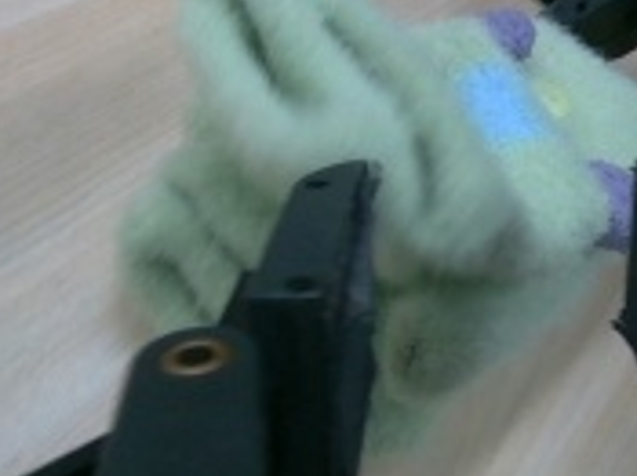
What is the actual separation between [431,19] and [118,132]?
0.094 m

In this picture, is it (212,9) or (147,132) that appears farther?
(147,132)

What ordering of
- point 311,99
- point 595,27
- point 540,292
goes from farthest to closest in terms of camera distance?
point 595,27 > point 540,292 > point 311,99

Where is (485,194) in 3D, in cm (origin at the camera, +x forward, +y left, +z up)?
(12.6, -2.7, 0.7)

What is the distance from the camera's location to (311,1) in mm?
123

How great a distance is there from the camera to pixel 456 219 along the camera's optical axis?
0.382 ft

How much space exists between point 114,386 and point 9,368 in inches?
0.71

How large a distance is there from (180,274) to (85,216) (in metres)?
0.027

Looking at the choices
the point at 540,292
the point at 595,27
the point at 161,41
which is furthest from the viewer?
the point at 161,41

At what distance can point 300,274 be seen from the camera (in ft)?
0.252

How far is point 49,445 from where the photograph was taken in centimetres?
14.6

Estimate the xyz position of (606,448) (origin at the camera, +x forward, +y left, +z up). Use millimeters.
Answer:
(166, -62, -45)

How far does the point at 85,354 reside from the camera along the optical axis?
0.155 metres

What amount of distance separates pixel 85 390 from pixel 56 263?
0.026 meters

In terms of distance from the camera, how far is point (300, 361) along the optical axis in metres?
0.075

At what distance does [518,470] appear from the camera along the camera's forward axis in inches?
6.31

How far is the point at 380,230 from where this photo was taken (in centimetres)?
10.7

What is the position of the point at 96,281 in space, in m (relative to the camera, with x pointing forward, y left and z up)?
(0.162, 0.042, -0.008)

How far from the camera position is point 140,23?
197mm

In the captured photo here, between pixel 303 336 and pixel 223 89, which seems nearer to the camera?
pixel 303 336

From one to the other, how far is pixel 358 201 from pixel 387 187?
0.044 ft

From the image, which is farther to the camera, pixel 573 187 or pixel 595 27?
pixel 595 27
